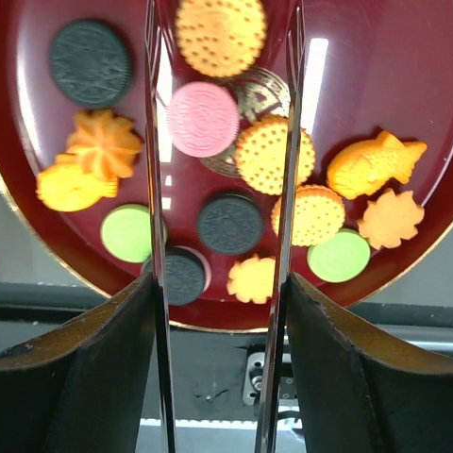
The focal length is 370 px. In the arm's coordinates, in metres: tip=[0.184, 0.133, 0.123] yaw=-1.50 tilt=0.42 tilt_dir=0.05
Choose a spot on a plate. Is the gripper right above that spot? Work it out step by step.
Plate: at (426, 71)
Spot straight below the gripper: (221, 189)
Error right in the picture ~ 0.122 m
Error up in the picture ~ 0.075 m
Picture right, in the arm's axes = (cos(yaw), sin(yaw)) = (cos(-1.50), sin(-1.50)) = (0.071, -0.997)
Picture up, in the arm's axes = (-sin(yaw), cos(yaw)) = (0.997, 0.071)
Move = error right * picture right + error up * picture up = 0.122 * (0.071, -0.997) + 0.075 * (0.997, 0.071) = (0.083, -0.116) m
Goal = tip + move = (0.184, 0.133) + (0.083, -0.116) = (0.267, 0.017) m
Length of the move = sqrt(0.083**2 + (-0.116)**2) = 0.143 m
Lined up (within 0.02 m)? 0.143 >= 0.02, so no
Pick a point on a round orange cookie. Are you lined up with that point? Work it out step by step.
Round orange cookie: at (262, 142)
Spot straight below the gripper: (221, 189)
Error right in the picture ~ 0.024 m
Error up in the picture ~ 0.033 m
Picture right, in the arm's axes = (cos(yaw), sin(yaw)) = (cos(-1.50), sin(-1.50)) = (0.071, -0.997)
Picture up, in the arm's axes = (-sin(yaw), cos(yaw)) = (0.997, 0.071)
Move = error right * picture right + error up * picture up = 0.024 * (0.071, -0.997) + 0.033 * (0.997, 0.071) = (0.035, -0.022) m
Goal = tip + move = (0.184, 0.133) + (0.035, -0.022) = (0.219, 0.111) m
Length of the move = sqrt(0.035**2 + (-0.022)**2) = 0.041 m
Lined up (within 0.02 m)? 0.041 >= 0.02, so no
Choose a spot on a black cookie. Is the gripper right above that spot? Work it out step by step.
Black cookie: at (91, 63)
Spot straight below the gripper: (221, 189)
Error right in the picture ~ -0.072 m
Error up in the picture ~ 0.076 m
Picture right, in the arm's axes = (cos(yaw), sin(yaw)) = (cos(-1.50), sin(-1.50)) = (0.071, -0.997)
Picture up, in the arm's axes = (-sin(yaw), cos(yaw)) = (0.997, 0.071)
Move = error right * picture right + error up * picture up = -0.072 * (0.071, -0.997) + 0.076 * (0.997, 0.071) = (0.071, 0.077) m
Goal = tip + move = (0.184, 0.133) + (0.071, 0.077) = (0.255, 0.210) m
Length of the move = sqrt(0.071**2 + 0.077**2) = 0.105 m
Lined up (within 0.02 m)? 0.105 >= 0.02, so no
